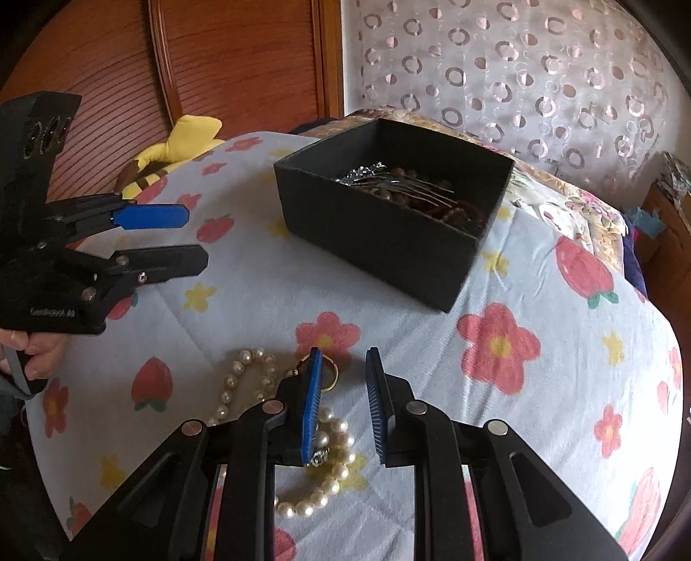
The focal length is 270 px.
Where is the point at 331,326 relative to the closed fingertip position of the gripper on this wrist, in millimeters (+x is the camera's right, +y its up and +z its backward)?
(-8, 17, -15)

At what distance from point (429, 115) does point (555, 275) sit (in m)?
1.97

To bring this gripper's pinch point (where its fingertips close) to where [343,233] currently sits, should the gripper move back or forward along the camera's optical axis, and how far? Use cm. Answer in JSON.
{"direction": "forward", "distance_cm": 2.3}

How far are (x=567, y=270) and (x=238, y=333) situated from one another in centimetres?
24.9

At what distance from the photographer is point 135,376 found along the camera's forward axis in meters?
0.12

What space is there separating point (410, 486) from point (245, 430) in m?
0.08

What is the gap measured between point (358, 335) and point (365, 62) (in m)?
2.24

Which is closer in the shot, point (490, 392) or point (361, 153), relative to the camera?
point (490, 392)

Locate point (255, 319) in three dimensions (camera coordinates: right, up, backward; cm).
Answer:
(-5.1, -1.6, -14.9)

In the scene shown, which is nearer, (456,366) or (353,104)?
(456,366)

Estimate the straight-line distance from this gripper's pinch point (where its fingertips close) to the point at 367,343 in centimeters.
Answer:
1.7

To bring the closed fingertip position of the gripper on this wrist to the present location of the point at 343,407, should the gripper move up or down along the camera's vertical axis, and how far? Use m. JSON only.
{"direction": "down", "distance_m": 0.018}

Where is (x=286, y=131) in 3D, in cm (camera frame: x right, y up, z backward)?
(-25.0, 68.6, -97.7)

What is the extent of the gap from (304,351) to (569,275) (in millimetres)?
211

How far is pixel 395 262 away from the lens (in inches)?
5.57

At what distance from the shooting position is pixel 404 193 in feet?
0.60

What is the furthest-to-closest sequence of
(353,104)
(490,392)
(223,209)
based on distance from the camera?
(353,104) → (223,209) → (490,392)

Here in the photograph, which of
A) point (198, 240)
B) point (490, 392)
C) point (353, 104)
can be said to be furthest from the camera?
point (353, 104)

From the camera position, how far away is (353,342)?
0.453 feet

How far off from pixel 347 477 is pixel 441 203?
0.596 ft

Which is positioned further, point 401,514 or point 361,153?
point 361,153

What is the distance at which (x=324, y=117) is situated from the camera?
3.573 ft

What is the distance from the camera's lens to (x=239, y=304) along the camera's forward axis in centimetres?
15.5

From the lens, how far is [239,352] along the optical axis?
13.6cm

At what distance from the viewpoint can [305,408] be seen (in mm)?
78

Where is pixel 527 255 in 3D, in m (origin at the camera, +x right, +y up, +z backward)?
(0.144, 0.028, -0.172)

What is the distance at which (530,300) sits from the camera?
148 millimetres
